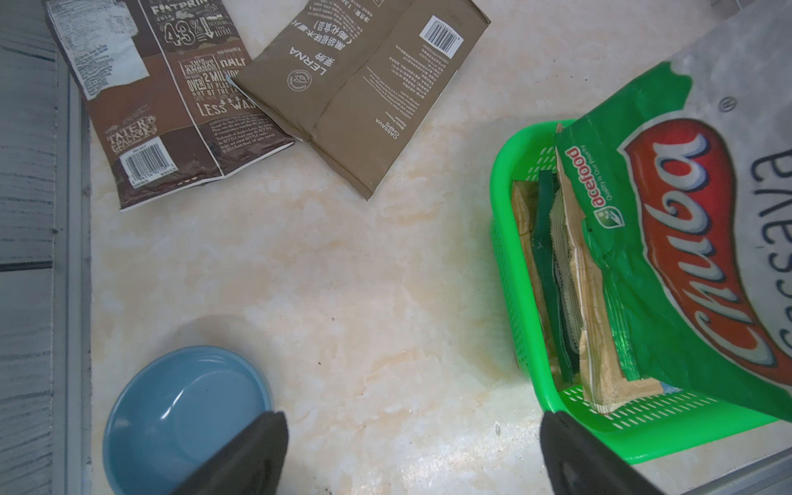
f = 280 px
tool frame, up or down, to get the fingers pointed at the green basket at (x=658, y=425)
down
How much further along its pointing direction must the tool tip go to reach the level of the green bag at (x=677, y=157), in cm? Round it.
about 10 cm
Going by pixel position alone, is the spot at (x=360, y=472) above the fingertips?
no
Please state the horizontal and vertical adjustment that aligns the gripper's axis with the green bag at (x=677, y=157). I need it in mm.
151 mm to the right / 67 mm up
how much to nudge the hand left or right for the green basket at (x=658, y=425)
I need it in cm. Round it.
20 cm to the right
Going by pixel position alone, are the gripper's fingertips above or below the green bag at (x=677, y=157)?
below
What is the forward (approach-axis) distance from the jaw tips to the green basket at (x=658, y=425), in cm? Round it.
about 8 cm
